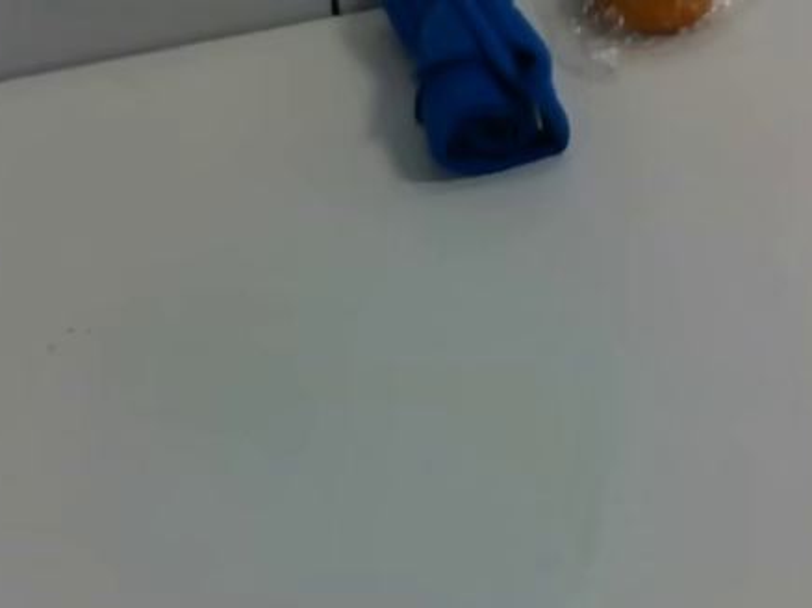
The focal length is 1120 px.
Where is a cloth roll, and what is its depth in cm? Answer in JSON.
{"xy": [475, 86], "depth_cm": 41.0}
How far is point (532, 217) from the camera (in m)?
0.42
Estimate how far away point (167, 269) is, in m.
0.41
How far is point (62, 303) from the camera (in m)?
0.41
